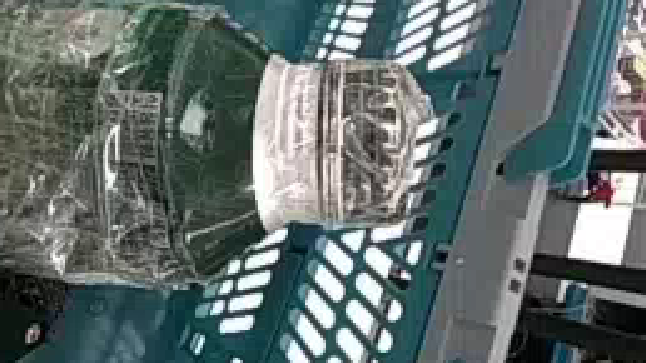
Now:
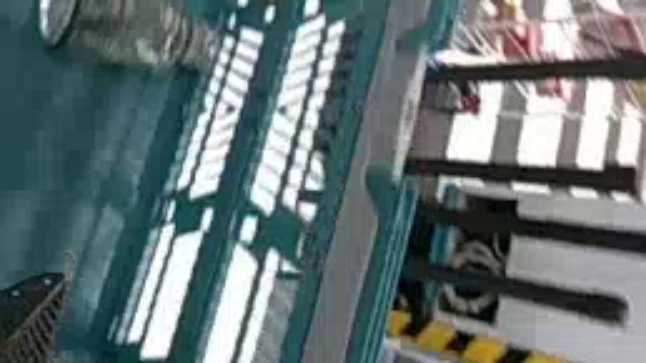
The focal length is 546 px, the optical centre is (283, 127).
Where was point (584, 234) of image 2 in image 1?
out of view
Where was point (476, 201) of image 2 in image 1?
[608, 309]
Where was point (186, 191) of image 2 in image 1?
[218, 322]
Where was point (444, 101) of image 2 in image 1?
[568, 189]
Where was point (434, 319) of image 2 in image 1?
out of view
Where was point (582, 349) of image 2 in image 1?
out of view
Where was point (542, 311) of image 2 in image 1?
out of view
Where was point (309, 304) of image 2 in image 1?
out of view
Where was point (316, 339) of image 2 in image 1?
out of view
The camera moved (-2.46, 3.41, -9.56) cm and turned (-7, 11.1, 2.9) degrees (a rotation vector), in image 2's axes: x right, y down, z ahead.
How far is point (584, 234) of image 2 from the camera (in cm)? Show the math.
In image 1: out of view, so can't triangulate
Depth ≈ 110.5 cm
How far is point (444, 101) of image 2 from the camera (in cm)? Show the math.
In image 1: (568, 189)
Lens distortion: small
With the camera's turn undone = (568, 189) rotated by (7, -11.1, -2.9) degrees = (444, 109)
Shift in y = 109 − 101 = 8 px, too small to triangulate
Depth ≈ 232.2 cm
